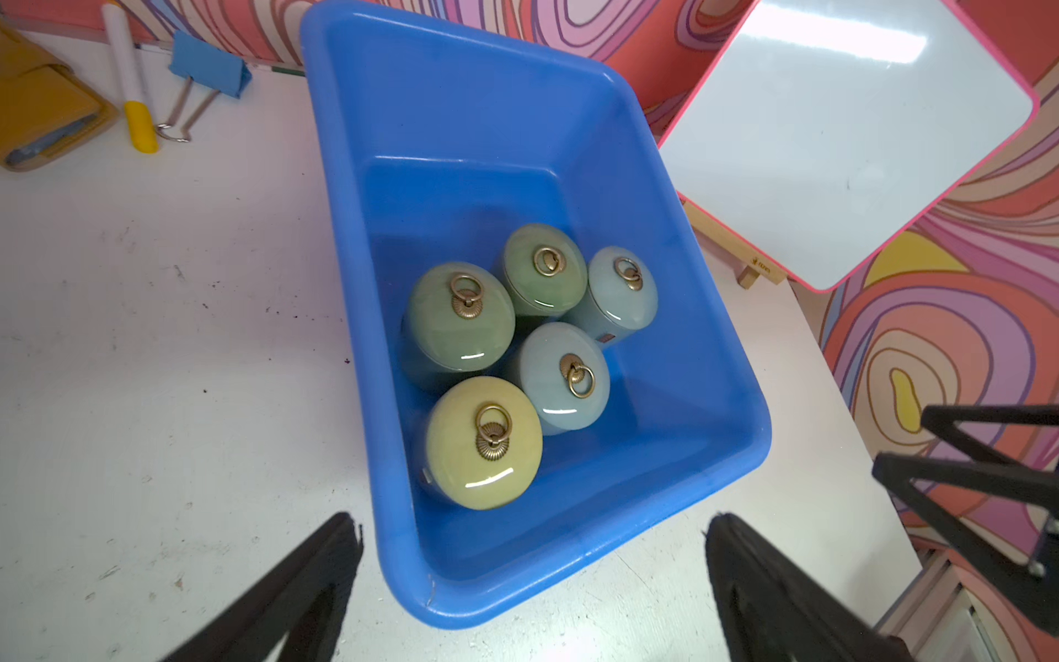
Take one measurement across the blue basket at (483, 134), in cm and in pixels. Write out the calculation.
Physical size ≈ 39.0 cm
Edges: (506, 37), (585, 565)
Apparent size = √((585 − 506)² + (565 − 37)²) = 534 px
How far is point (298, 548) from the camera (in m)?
0.080
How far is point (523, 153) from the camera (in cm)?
44.0
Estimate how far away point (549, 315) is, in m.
0.312
